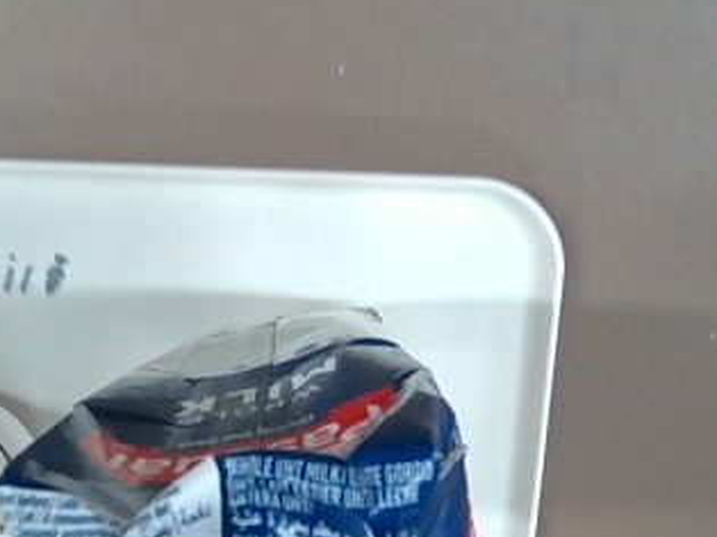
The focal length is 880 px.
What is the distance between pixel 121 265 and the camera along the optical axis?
1.104 feet

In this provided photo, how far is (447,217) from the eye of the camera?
0.33m

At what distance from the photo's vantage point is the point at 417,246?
33.4 cm

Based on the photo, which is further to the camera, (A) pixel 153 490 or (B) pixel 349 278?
(B) pixel 349 278

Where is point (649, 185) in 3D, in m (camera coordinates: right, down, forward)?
(0.108, -0.030, 0.334)

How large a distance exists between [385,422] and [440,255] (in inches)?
8.14

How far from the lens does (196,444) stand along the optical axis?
0.12m

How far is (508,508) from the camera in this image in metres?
0.35

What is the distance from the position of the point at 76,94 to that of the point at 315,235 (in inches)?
4.08

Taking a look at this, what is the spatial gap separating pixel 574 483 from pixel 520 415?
4.0cm

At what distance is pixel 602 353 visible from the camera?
1.135 ft

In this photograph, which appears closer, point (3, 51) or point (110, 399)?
point (110, 399)

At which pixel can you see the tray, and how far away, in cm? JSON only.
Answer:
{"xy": [151, 235], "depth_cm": 33.5}

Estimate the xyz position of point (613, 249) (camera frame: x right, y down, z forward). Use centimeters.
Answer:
(9.6, -0.7, 33.9)

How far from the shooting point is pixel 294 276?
33.6cm

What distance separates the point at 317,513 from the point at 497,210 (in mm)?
225

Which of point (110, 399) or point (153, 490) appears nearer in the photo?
point (153, 490)

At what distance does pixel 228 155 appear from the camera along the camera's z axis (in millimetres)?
332
